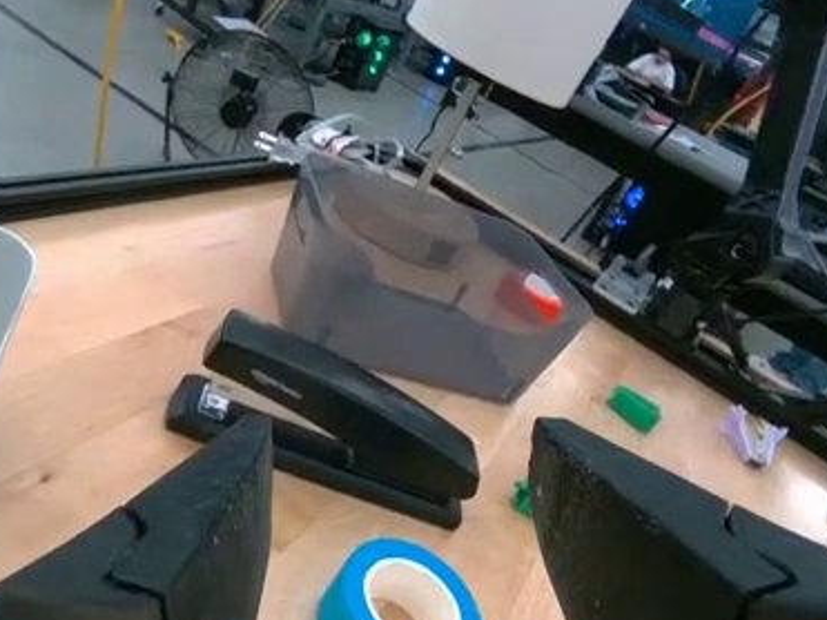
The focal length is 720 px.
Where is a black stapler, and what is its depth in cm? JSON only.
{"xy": [395, 458], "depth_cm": 34.7}
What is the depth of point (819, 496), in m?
0.594
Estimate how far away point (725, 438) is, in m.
0.614
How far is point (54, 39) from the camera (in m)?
3.504
